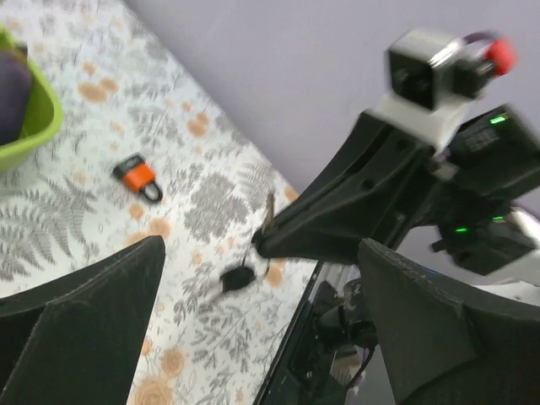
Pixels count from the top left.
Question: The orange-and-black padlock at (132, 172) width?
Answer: 4.1 cm

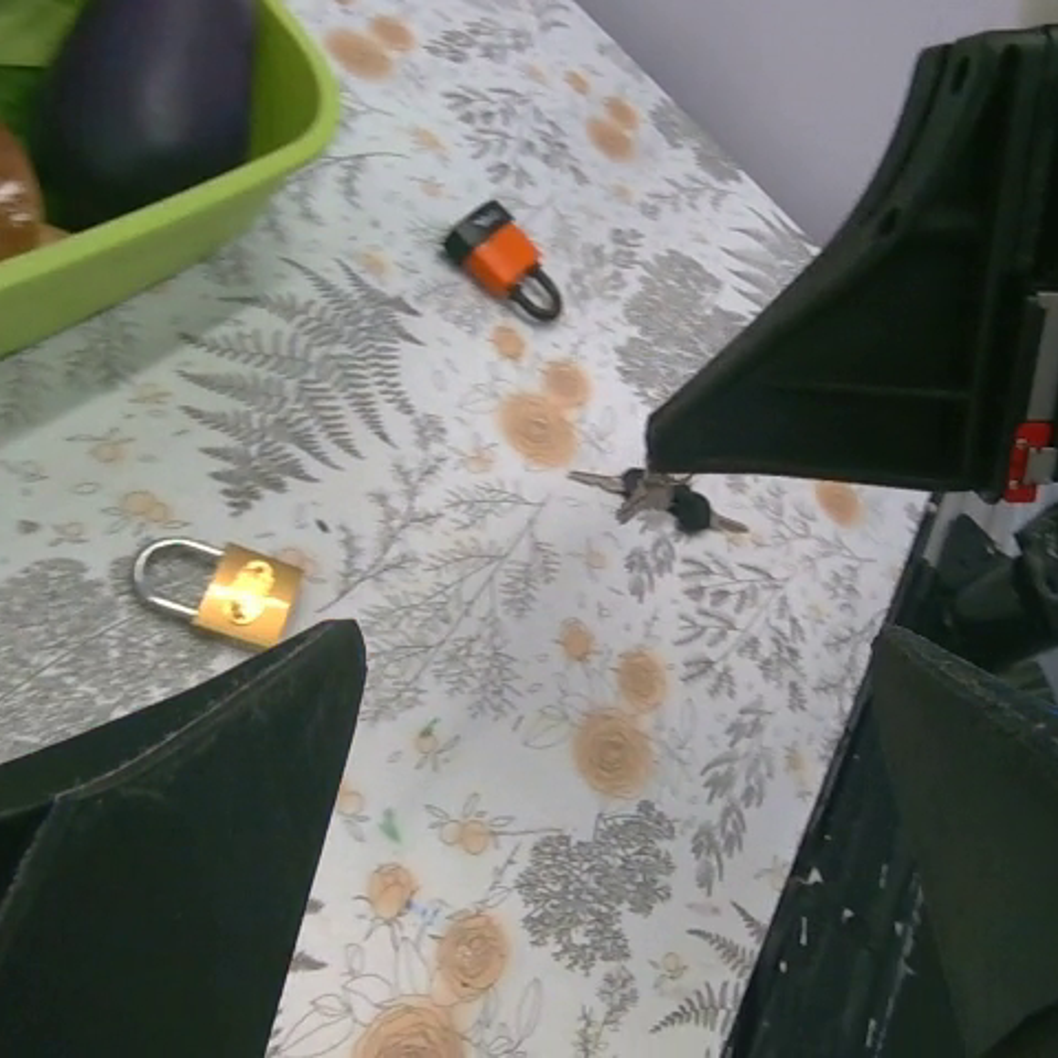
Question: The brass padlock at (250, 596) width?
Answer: 3.2 cm

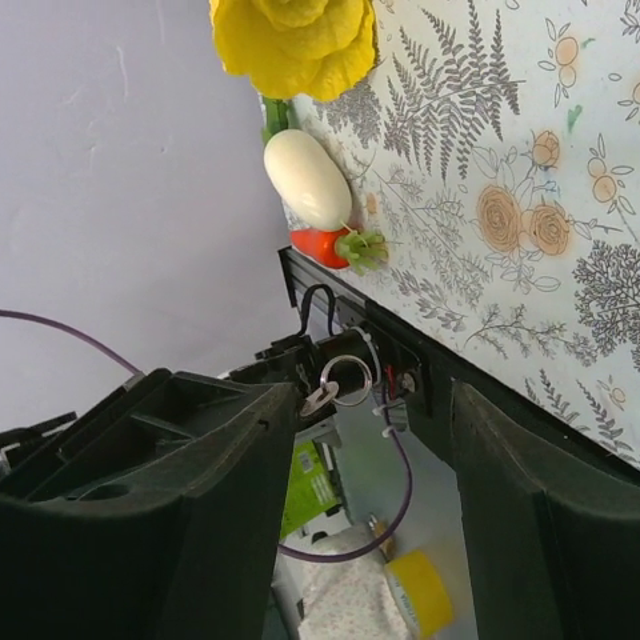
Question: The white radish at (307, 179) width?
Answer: 5.6 cm

